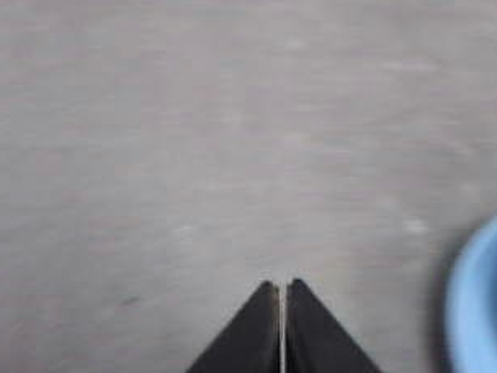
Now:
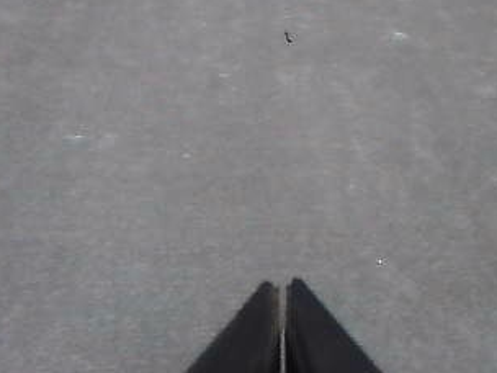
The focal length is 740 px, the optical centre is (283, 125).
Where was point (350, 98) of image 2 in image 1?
[166, 56]
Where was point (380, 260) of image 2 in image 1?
[183, 232]
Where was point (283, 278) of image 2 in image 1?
[94, 257]
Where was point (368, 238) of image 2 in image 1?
[174, 209]
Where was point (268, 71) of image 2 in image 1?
[86, 24]
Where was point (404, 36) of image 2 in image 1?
out of view
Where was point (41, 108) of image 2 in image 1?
out of view
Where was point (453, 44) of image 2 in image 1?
out of view
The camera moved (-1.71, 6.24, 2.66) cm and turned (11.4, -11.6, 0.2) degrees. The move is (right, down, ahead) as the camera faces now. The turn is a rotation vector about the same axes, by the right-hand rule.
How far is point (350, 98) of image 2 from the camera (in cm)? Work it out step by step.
In image 1: (166, 56)
Lens distortion: small
With the camera's turn undone = (166, 56) rotated by (-11.4, 11.6, -0.2) degrees = (317, 204)
Disparity in y = 204 - 98 = 106 px
Pixels from centre = 204 - 125 = 79 px
Depth = (focal length · move down - pixels from centre · move ahead) / disparity = (740 · 6.24 - 79 · 2.66) / 106 = (4617.6 - 210.14) / 106 = 4407.46 / 106 = 41.6 cm
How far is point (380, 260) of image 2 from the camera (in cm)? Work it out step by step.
In image 1: (183, 232)
Lens distortion: small
With the camera's turn undone = (183, 232) rotated by (-11.4, 11.6, -0.2) degrees = (333, 388)
Disparity in y = 388 - 260 = 128 px
Pixels from centre = 388 - 125 = 263 px
Depth = (focal length · move down - pixels from centre · move ahead) / disparity = (740 · 6.24 - 263 · 2.66) / 128 = (4617.6 - 699.58) / 128 = 3918.02 / 128 = 30.6 cm
